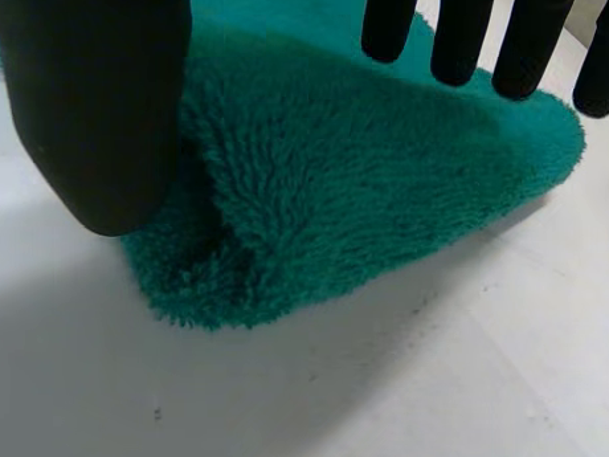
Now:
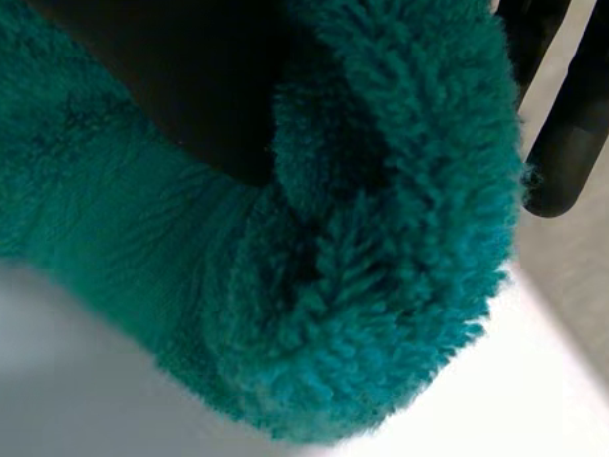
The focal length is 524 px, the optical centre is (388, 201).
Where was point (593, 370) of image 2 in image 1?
out of view
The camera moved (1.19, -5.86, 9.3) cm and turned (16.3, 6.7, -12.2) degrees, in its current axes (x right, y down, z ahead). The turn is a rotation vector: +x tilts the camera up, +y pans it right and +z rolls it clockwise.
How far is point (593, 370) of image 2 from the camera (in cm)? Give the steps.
Same point in image 1: out of view, so can't triangulate
Depth by eye ≈ 55.7 cm
